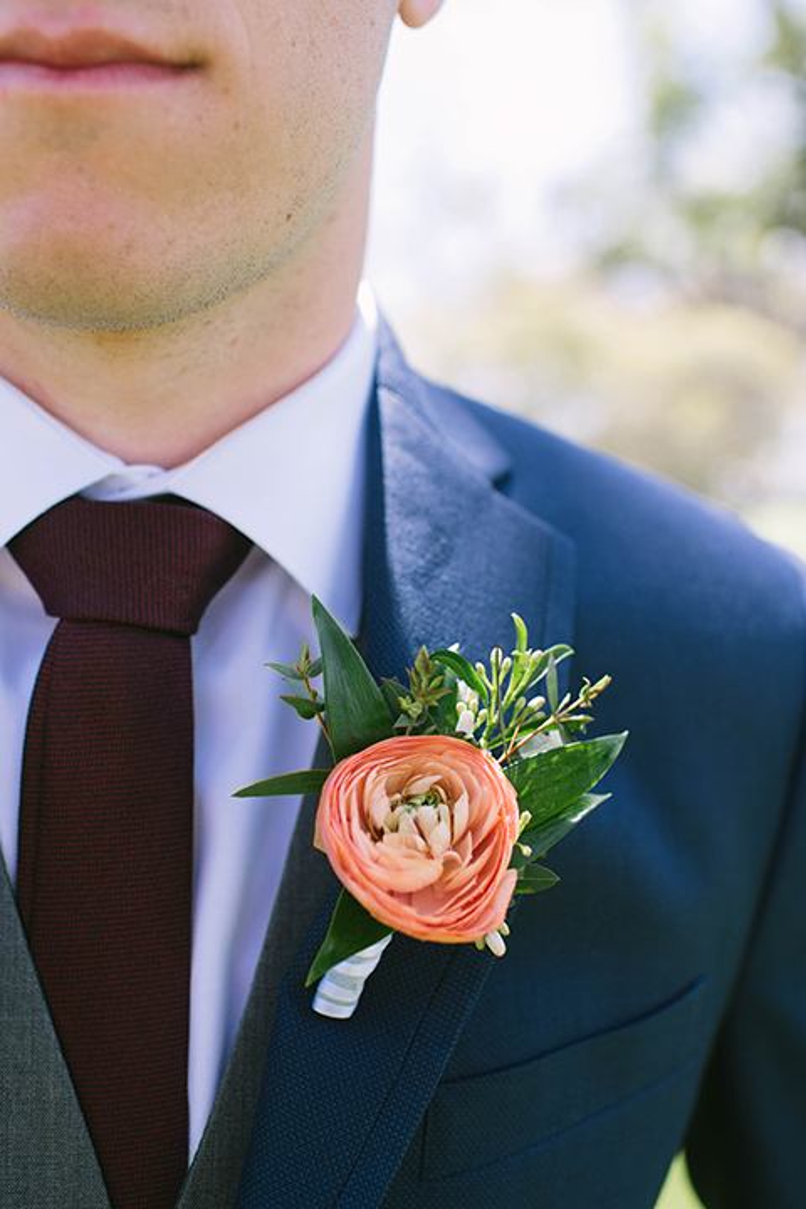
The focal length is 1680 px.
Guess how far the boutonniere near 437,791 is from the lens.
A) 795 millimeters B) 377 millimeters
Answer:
B
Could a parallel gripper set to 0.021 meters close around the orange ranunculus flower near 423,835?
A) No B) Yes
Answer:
A
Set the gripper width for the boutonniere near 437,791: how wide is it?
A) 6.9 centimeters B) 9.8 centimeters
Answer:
B
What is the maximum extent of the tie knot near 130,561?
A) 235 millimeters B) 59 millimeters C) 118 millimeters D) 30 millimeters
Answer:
B
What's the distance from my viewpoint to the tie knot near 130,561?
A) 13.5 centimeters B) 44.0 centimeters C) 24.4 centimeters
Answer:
B
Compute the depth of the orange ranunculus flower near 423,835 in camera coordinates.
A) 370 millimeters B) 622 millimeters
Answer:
A
